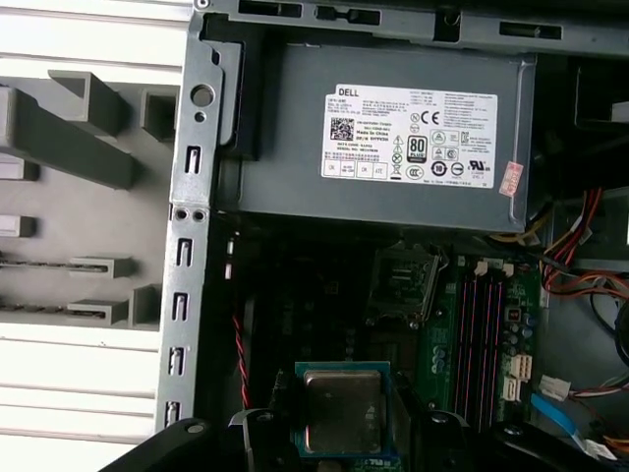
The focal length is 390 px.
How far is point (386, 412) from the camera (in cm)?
14.8
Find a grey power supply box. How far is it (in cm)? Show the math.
Position in the image: (398, 135)
Endpoints: (260, 124), (529, 145)
Span in the image = √((529 - 260)² + (145 - 124)²) = 270 px
Actual span ≈ 12.1 cm
Distance = focal length · actual span / span in the image = 390 · 12.1 / 270 = 17.5 cm
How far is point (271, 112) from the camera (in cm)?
17.3
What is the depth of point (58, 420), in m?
0.33
